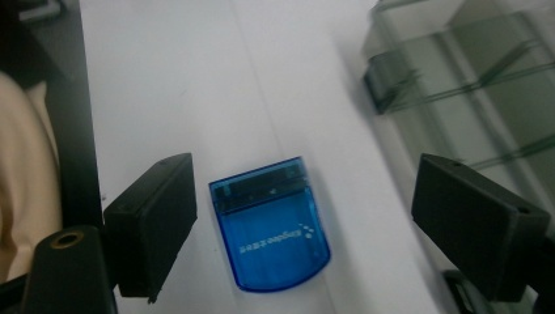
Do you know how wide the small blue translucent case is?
about 4.8 centimeters

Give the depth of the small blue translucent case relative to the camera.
about 14.0 centimeters

